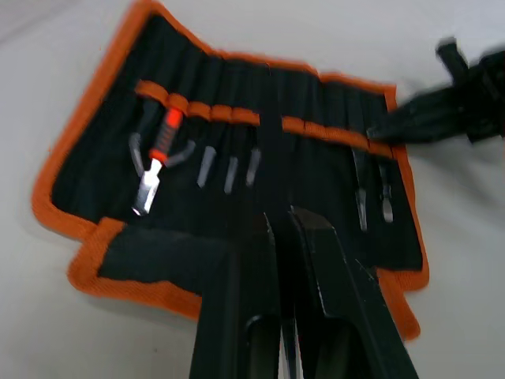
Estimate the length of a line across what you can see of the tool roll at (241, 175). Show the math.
Actual span ≈ 20.9 cm
Edge pixels: (62, 134), (416, 216)
Span in pixels = √((416 - 62)² + (216 - 134)²) = 363 px
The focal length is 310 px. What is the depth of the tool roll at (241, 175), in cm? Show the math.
Depth = focal length × actual span / span in pixels = 310 × 20.9 / 363 = 17.8 cm
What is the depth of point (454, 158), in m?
0.212
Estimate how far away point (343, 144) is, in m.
0.208
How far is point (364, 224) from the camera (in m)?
0.180
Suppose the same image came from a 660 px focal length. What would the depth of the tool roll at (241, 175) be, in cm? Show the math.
Depth = focal length × actual span / span in pixels = 660 × 20.9 / 363 = 38.0 cm
